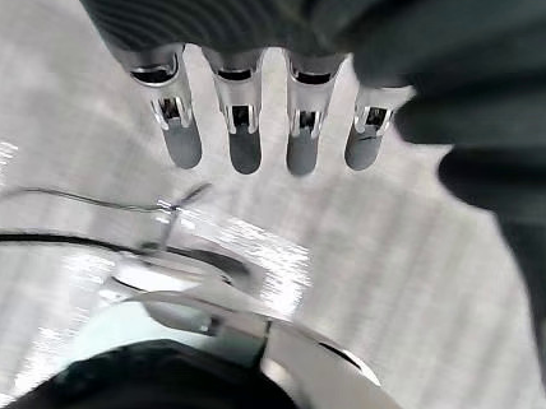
farther one between the spot at pixel column 408, row 317 and the spot at pixel column 92, row 108 - The spot at pixel column 408, row 317
spatial distance the spot at pixel column 31, row 405 to the spot at pixel column 185, row 246 - 19.7 inches
distance from camera to the spot at pixel column 111, row 100 - 22.4 inches
Euclidean distance the spot at pixel column 364, row 247 to the spot at pixel column 408, row 317 - 6.1 inches
